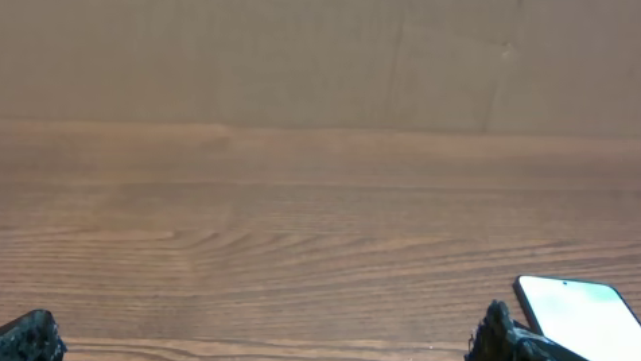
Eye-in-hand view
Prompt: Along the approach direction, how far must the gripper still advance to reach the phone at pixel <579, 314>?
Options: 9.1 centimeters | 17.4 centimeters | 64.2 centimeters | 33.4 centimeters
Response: 17.4 centimeters

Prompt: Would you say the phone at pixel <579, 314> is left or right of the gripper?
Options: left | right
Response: right

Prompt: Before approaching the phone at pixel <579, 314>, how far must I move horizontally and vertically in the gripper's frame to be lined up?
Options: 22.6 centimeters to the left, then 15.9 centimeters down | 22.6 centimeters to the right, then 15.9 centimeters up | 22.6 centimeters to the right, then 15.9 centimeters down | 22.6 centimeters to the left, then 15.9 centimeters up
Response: 22.6 centimeters to the right, then 15.9 centimeters down

